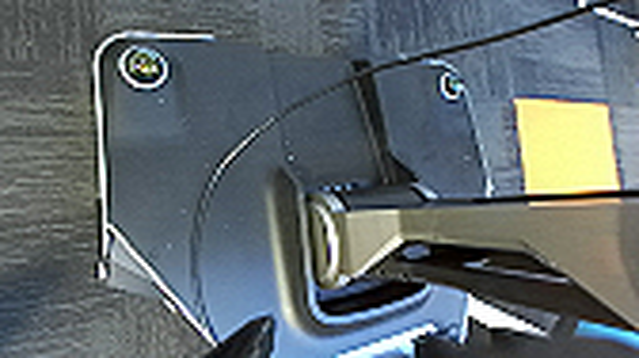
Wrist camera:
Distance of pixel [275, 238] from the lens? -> ~0.452 metres
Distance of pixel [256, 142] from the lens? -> ~0.475 metres
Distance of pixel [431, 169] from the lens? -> ~0.611 metres
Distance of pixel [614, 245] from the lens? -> ~0.180 metres
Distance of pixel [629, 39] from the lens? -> ~1.598 metres
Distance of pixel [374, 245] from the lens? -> ~0.359 metres
